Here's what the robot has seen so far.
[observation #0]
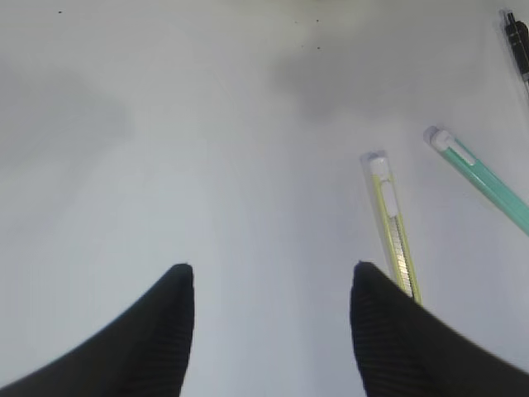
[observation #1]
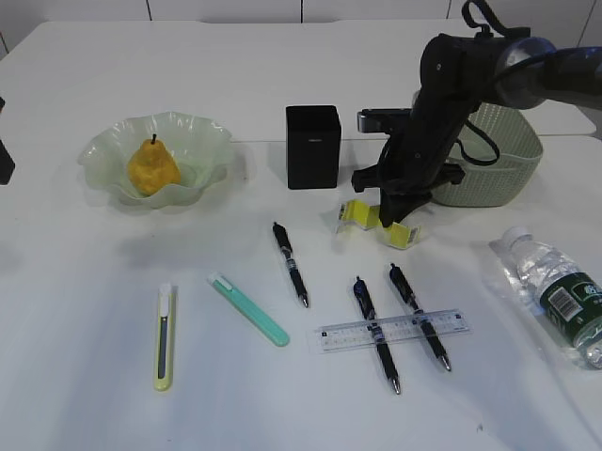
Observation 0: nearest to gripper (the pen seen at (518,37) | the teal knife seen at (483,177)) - the teal knife
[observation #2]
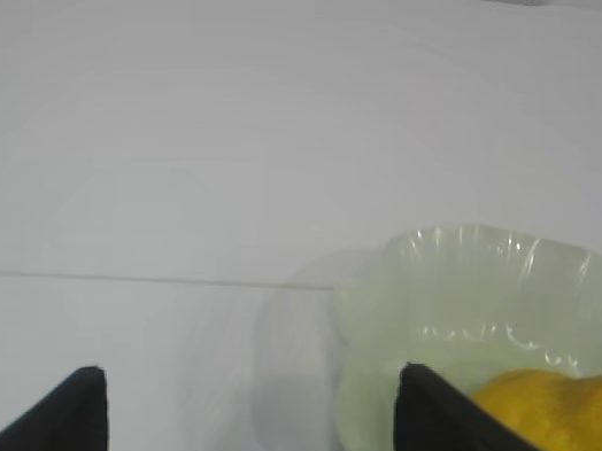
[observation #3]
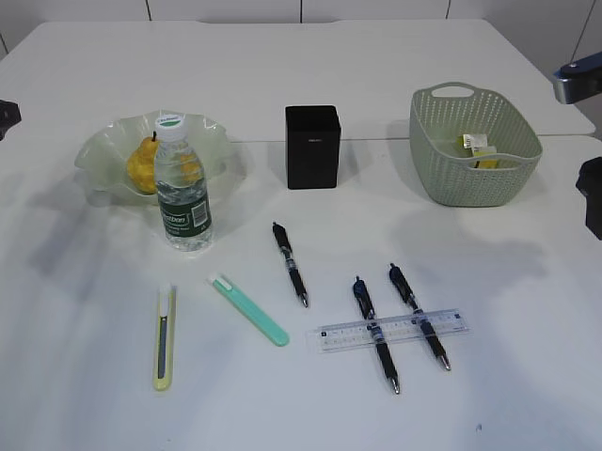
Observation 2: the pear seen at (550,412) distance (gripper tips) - 176 mm
